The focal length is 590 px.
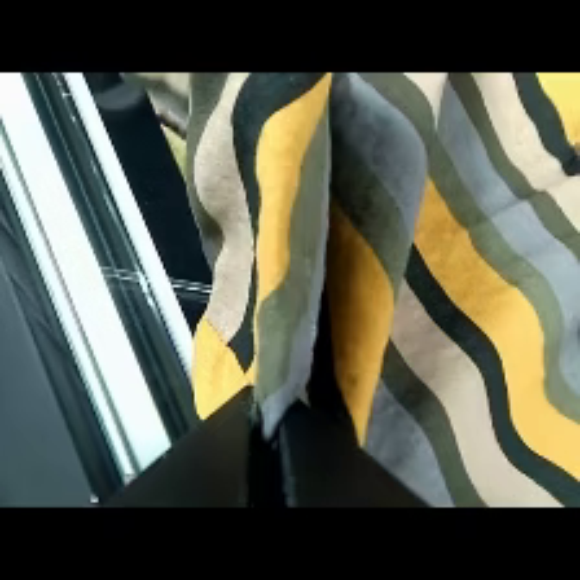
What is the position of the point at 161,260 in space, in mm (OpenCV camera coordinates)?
(-61, -42, 400)

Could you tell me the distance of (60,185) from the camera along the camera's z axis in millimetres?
419

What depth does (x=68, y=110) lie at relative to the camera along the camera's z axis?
16.37 inches

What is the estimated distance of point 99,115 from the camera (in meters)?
0.409

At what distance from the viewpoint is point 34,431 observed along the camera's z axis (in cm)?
40.9

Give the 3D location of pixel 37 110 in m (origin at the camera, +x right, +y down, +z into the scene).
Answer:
(-0.152, -0.151, 0.422)

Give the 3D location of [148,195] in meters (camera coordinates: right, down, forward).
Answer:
(-0.070, -0.086, 0.401)

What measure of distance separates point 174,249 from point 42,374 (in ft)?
0.407

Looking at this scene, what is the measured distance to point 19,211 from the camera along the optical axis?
422 mm

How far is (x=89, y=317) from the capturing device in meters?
0.417

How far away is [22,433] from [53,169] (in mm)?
186

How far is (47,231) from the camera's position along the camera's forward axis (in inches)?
16.62

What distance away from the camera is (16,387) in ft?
1.348

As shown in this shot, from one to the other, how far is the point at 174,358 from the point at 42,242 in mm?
127

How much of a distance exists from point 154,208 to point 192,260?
0.045m

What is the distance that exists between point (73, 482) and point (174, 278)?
0.154 metres

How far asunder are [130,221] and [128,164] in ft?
0.127

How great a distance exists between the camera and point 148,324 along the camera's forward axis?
1.329ft
